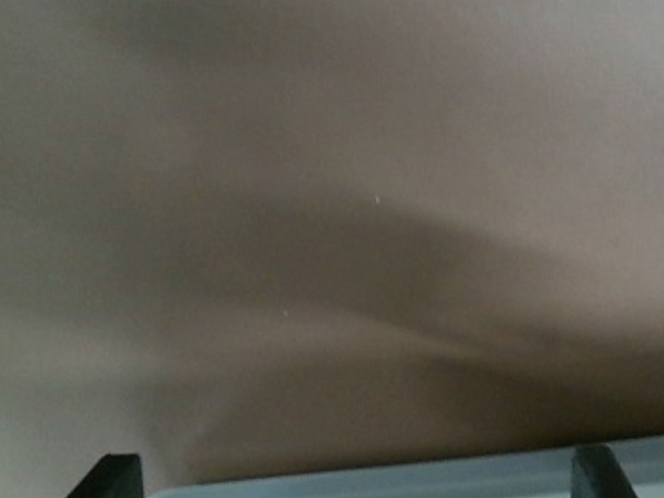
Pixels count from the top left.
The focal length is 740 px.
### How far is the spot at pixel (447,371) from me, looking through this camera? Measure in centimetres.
23.3

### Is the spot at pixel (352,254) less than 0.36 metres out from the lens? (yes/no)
yes

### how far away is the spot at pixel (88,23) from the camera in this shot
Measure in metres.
0.198

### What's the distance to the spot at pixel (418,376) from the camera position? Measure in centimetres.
23.6

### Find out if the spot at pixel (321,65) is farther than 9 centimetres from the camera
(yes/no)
yes

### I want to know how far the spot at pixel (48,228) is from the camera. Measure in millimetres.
233

